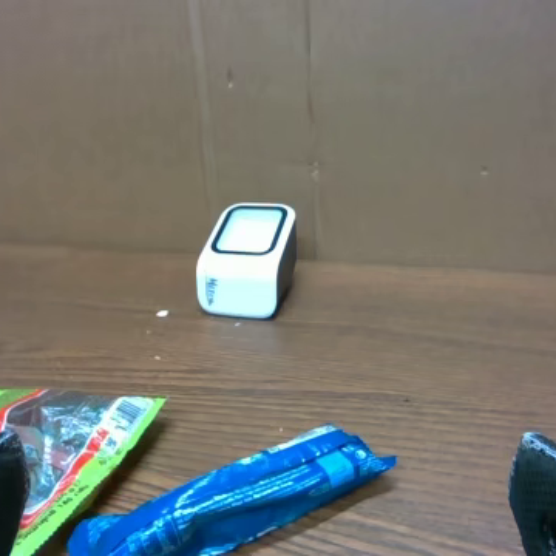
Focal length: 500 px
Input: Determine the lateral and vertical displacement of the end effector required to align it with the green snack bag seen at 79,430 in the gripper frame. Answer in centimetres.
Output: To line the gripper up with the green snack bag seen at 79,430 in its own frame, it should move 13.1 centimetres to the left and 17.1 centimetres down.
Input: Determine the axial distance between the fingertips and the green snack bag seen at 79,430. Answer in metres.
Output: Still 0.199 metres.
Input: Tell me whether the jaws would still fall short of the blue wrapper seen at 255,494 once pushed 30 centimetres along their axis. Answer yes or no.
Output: No
